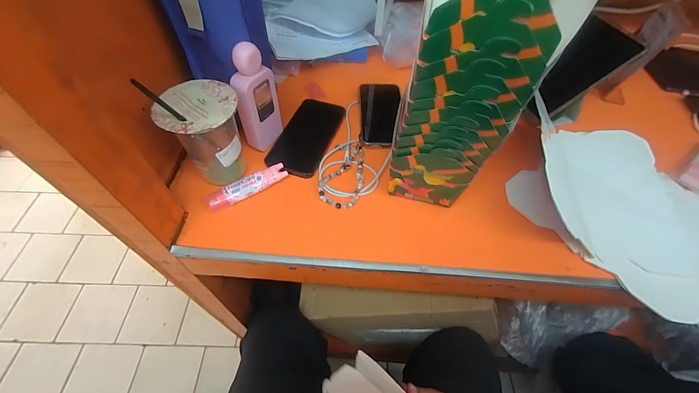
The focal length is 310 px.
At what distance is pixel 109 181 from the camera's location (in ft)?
0.916

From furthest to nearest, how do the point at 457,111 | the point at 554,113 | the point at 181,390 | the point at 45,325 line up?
the point at 45,325, the point at 181,390, the point at 554,113, the point at 457,111

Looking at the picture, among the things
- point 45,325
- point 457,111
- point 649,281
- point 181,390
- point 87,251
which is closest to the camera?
point 457,111

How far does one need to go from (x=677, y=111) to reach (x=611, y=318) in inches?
20.92

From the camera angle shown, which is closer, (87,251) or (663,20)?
(663,20)

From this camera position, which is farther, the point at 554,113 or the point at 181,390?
the point at 181,390

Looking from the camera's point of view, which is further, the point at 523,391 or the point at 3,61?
the point at 523,391

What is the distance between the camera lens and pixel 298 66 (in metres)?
0.587

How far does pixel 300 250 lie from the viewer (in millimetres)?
381

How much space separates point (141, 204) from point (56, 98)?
127 millimetres

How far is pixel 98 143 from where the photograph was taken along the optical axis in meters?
0.262

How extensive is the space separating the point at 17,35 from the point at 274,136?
11.88 inches

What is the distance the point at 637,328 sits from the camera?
3.041 ft

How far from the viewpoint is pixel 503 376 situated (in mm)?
1048

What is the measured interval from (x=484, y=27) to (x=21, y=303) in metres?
1.689

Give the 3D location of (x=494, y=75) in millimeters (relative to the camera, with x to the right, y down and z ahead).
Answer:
(114, -95, 245)

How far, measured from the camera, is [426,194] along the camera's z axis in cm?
40.6

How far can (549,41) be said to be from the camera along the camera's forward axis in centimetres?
22.7

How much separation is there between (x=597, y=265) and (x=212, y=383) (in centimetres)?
112.7

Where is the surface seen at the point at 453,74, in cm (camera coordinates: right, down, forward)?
(8.6, -10.1, 25.6)

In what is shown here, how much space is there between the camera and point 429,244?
1.360 ft

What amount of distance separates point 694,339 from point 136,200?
51.25 inches

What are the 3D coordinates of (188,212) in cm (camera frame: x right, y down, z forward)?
(-21.4, 2.2, 41.4)
